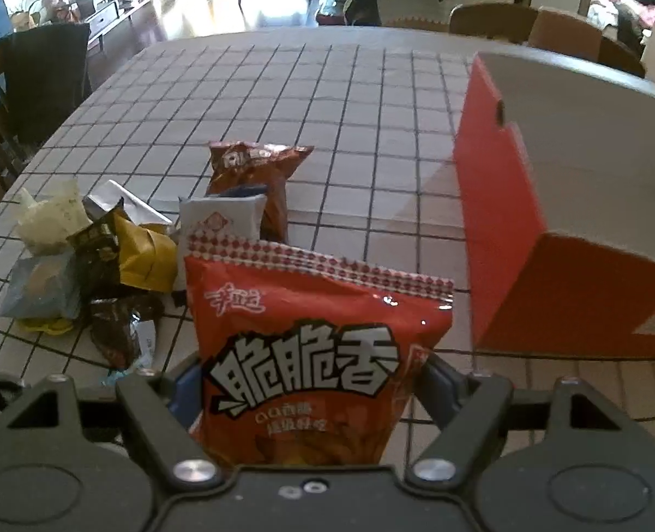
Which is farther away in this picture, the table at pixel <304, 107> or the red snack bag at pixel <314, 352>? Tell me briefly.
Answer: The table.
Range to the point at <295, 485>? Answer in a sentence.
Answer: The depth is 54 millimeters.
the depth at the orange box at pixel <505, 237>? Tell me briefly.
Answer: Around 208 millimeters.
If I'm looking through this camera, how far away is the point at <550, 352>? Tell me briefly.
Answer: 235 millimeters.
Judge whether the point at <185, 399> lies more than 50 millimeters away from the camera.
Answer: yes
